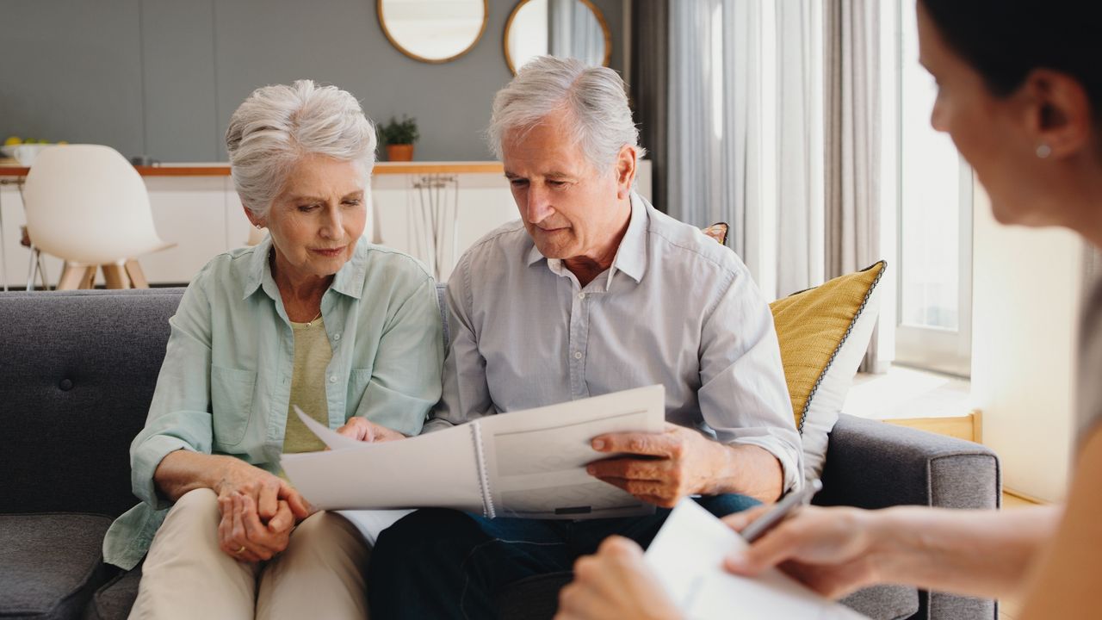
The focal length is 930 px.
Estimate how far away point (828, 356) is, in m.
1.685
